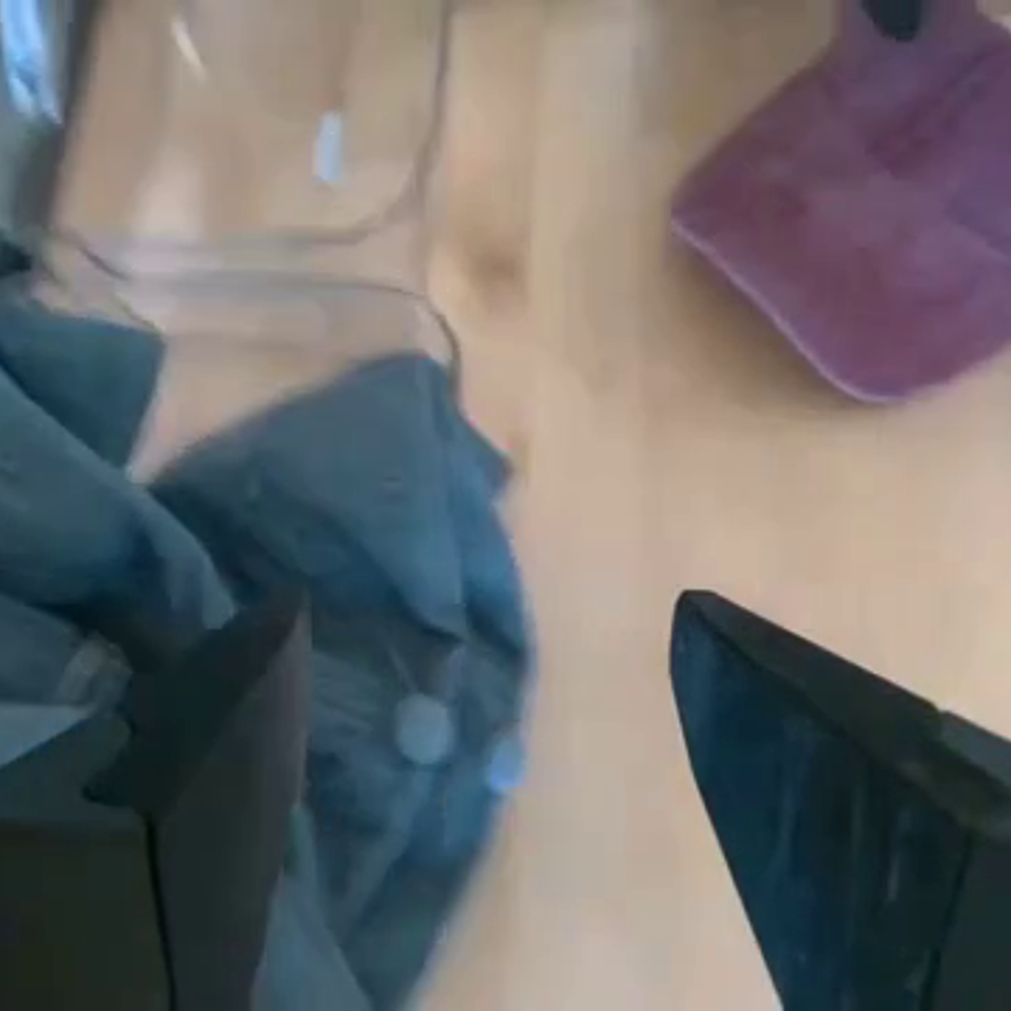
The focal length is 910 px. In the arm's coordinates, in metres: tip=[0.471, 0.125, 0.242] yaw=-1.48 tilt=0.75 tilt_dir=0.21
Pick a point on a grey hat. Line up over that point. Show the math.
Grey hat: pixel (349, 478)
Where the gripper would land: (506, 779)
Offset right in the image ≈ -0.038 m
Offset up in the image ≈ 0.073 m
Image right, in the arm's axes = (cos(yaw), sin(yaw)) = (cos(-1.48), sin(-1.48)) = (0.091, -0.996)
Image up, in the arm's axes = (-sin(yaw), cos(yaw)) = (0.996, 0.091)
Move = offset right × image right + offset up × image up = -0.038 × (0.091, -0.996) + 0.073 × (0.996, 0.091) = (0.069, 0.044) m
Goal = tip + move = (0.471, 0.125) + (0.069, 0.044) = (0.540, 0.169) m
Length of the move = √(0.069² + 0.044²) = 0.082 m
Lined up already (within 0.02 m)? 0.082 ≥ 0.02, so no
